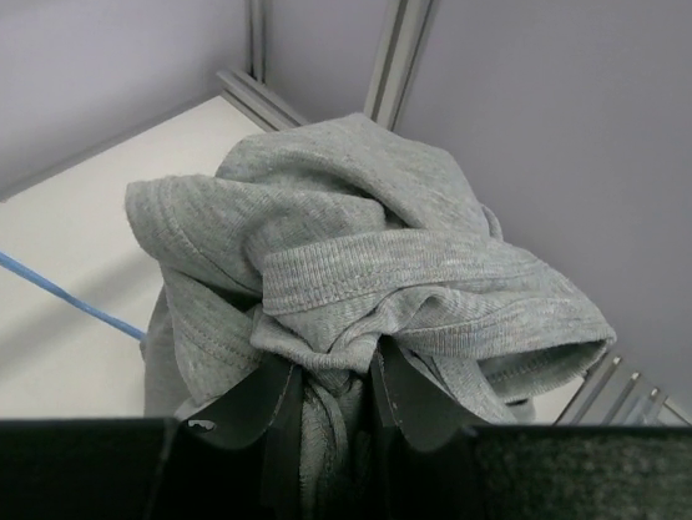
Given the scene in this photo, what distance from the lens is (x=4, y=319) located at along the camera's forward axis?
0.565 m

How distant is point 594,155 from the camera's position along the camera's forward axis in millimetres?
522

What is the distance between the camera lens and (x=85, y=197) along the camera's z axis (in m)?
0.672

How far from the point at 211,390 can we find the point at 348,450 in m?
0.041

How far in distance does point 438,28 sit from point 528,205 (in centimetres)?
23.7

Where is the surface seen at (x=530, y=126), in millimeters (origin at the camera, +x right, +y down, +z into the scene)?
(208, -150, 554)

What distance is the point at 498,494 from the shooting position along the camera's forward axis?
30 mm

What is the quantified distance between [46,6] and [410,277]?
652 mm

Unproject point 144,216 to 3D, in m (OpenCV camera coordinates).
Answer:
(-0.052, -0.011, 0.125)

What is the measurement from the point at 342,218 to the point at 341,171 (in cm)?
1.5

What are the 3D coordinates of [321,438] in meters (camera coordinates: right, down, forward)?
(-0.005, 0.039, 0.106)

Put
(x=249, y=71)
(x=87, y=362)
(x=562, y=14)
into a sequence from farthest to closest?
(x=249, y=71) > (x=87, y=362) > (x=562, y=14)

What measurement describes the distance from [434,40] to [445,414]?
57.9 cm

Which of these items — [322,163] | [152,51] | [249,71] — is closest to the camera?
[322,163]

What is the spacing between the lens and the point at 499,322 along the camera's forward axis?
126 millimetres

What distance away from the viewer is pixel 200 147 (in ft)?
2.465

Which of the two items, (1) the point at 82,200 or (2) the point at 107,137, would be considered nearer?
(1) the point at 82,200

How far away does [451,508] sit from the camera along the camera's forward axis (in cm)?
3.8

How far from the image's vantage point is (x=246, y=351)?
12.4 centimetres

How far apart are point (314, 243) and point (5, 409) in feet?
1.826

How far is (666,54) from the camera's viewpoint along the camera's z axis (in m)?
0.425

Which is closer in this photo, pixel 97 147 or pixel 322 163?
pixel 322 163

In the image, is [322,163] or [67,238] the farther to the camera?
[67,238]
